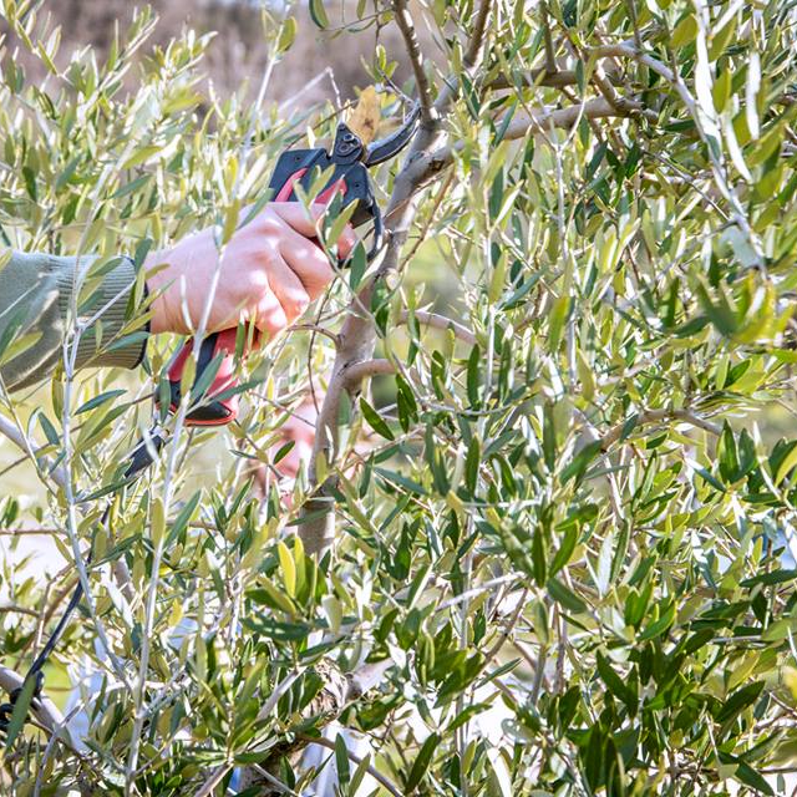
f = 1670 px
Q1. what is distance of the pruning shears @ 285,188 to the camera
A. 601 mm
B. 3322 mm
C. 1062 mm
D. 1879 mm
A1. C.

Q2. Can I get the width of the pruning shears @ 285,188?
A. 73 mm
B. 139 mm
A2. A.

